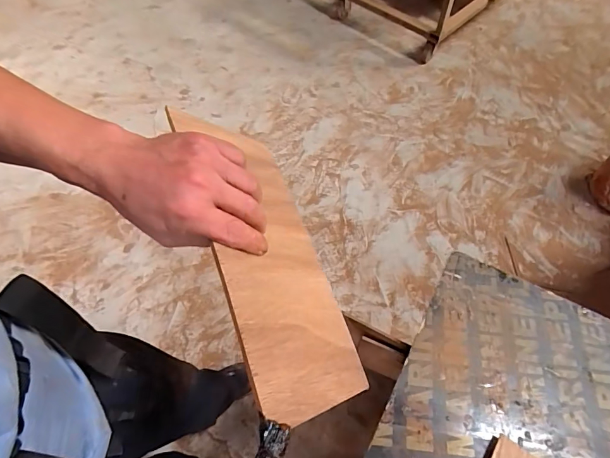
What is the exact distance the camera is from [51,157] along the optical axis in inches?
12.10

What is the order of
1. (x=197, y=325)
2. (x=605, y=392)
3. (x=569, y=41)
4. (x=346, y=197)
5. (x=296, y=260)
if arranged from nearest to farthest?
(x=296, y=260)
(x=605, y=392)
(x=197, y=325)
(x=346, y=197)
(x=569, y=41)

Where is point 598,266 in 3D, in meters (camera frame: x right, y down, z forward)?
(1.110, 0.140, 1.376)

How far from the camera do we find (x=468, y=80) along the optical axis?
2.010 metres

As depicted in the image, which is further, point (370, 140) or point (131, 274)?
point (370, 140)

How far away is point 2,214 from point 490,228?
6.086 feet

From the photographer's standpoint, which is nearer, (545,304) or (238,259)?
(238,259)

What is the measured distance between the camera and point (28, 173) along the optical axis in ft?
5.321

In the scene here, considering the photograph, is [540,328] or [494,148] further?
[494,148]

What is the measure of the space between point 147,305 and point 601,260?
5.439 ft

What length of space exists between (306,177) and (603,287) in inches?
47.35

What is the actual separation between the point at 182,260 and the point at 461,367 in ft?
3.764

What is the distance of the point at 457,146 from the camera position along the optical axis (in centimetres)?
174.0

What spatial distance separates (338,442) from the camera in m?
1.101

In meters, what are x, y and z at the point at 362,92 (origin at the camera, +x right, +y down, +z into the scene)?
(0.286, -0.673, 1.880)

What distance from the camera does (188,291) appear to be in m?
1.367

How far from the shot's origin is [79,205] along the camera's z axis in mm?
1518

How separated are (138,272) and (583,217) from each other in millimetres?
1739

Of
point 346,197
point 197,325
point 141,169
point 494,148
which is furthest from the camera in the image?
point 494,148

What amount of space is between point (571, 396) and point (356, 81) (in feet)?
5.713

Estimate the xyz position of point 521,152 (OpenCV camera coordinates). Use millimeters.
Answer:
(1001, -352, 1705)

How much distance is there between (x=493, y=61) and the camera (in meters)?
2.065

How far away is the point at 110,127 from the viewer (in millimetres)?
324
